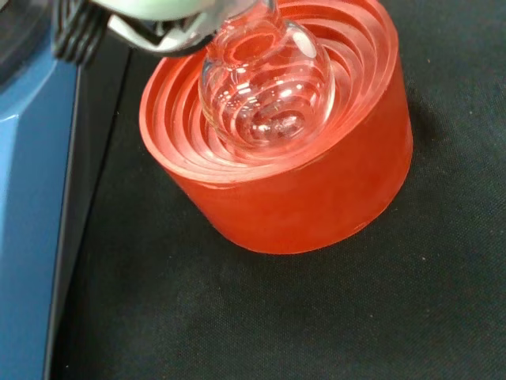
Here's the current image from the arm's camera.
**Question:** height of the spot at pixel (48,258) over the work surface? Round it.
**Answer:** 3 centimetres

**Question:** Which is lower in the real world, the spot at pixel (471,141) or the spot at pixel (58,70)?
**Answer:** The spot at pixel (471,141)

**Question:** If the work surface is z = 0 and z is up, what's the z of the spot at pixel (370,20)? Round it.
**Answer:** 5 centimetres

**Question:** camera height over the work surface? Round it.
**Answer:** 15 centimetres

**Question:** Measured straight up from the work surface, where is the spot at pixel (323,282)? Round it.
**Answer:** 0 centimetres

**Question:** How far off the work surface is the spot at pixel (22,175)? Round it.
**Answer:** 5 centimetres

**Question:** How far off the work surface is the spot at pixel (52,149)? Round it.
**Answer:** 4 centimetres

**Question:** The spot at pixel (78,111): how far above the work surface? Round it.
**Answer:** 4 centimetres

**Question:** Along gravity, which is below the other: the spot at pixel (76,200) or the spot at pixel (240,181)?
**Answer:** The spot at pixel (76,200)

